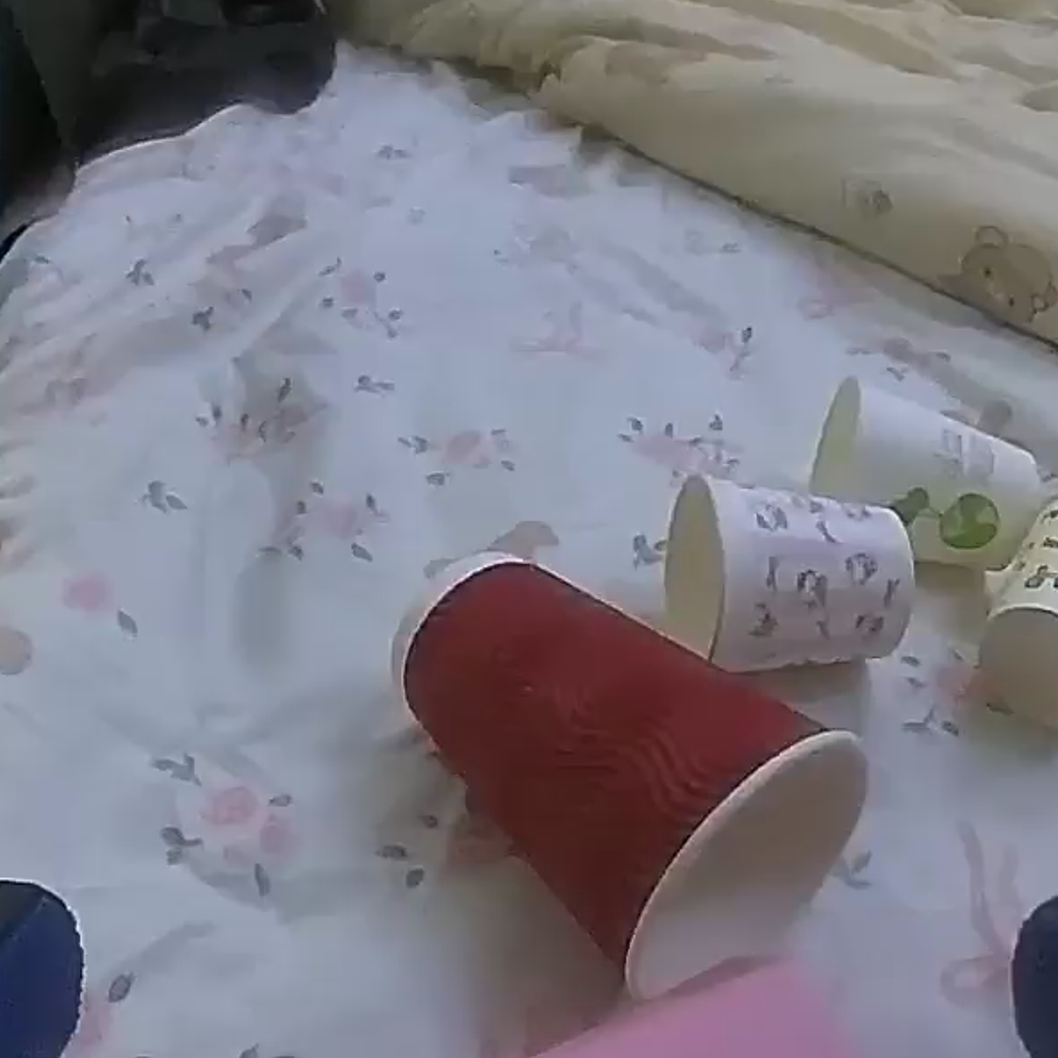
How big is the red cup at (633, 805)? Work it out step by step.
True size ≈ 13.4 cm
Edges: (400, 679), (809, 901)
Size in the image = √((809 − 400)² + (901 − 679)²) = 465 px
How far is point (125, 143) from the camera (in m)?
0.640
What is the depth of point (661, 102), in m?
0.671
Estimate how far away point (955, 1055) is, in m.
0.273
